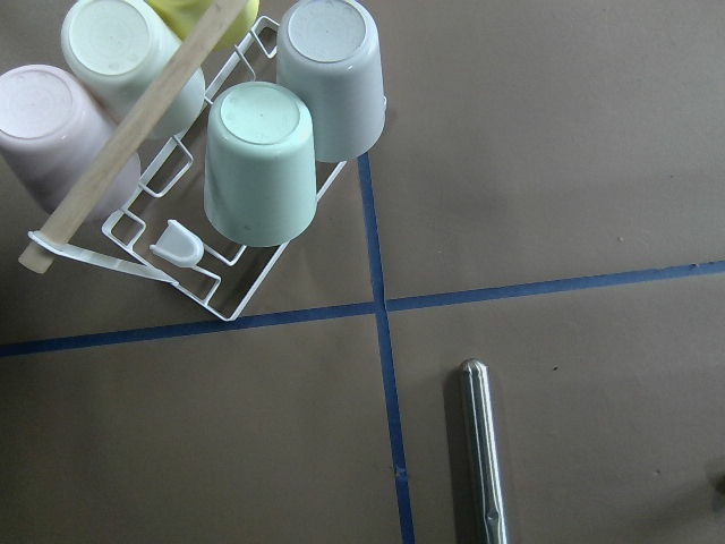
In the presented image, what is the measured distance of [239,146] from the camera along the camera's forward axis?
28.0cm

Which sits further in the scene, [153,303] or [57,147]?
[153,303]

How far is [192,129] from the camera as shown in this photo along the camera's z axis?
0.44 meters

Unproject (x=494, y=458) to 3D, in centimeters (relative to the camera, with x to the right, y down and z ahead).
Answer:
(10.0, 14.0, 40.3)

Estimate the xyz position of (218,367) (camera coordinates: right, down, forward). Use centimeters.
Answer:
(-11.7, 7.5, 42.7)

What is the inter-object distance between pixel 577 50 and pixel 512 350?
265 mm

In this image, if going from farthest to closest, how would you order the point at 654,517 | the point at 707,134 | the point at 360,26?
the point at 707,134, the point at 654,517, the point at 360,26

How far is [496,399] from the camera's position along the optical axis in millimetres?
426

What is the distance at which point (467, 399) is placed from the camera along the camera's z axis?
412 mm

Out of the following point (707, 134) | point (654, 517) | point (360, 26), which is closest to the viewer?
point (360, 26)

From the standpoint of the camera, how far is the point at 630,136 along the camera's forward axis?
44.7cm

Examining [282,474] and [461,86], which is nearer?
[282,474]

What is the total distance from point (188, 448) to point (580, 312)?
336 mm

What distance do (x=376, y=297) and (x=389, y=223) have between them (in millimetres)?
62

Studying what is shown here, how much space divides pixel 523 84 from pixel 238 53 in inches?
9.37

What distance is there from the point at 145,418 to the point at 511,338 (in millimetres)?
302

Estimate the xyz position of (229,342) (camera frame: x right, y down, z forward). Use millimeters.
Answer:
(-109, 55, 429)

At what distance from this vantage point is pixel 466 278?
1.427ft

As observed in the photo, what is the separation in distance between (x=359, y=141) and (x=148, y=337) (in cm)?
23.7

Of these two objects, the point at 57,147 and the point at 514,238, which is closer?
the point at 57,147

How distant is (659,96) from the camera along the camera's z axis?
1.479 ft

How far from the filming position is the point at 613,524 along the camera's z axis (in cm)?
41.6

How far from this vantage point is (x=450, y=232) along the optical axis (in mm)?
439
